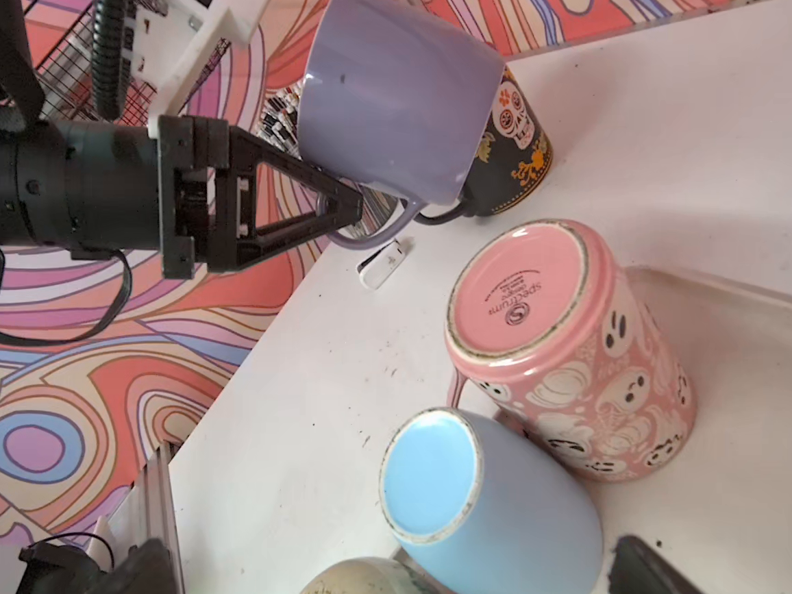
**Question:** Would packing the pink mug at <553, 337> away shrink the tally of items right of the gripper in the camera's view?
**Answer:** yes

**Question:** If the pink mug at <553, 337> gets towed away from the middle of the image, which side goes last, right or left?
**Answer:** left

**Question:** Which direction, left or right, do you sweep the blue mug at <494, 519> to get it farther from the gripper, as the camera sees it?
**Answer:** right

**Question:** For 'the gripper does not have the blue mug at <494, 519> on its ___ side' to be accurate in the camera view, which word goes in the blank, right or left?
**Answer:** left

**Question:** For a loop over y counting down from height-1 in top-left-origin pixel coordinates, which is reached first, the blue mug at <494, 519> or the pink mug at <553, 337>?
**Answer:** the blue mug

